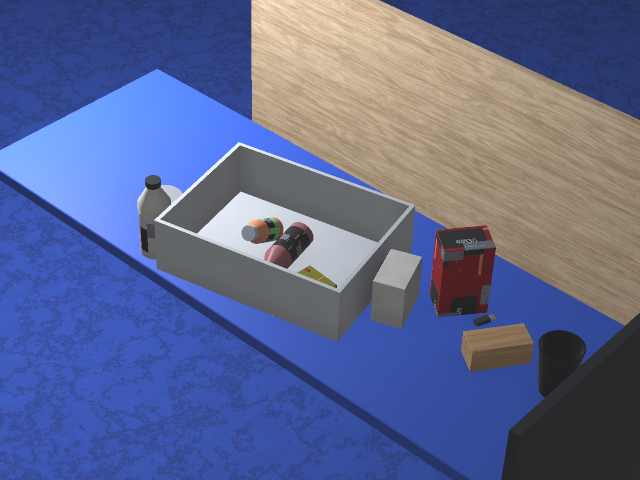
Which one is less deep in the scene, point (290, 390) or point (376, 365)? Tell me briefly.
Looking at point (290, 390) and point (376, 365), what sits nearer the lens is point (376, 365).
The bottle at pixel (290, 245) is how far from the camera? Tell me briefly.
Relative to the camera, the bottle at pixel (290, 245) sits at a depth of 2.73 m.
Is point (160, 290) further away from the camera than point (247, 300)?
Yes.
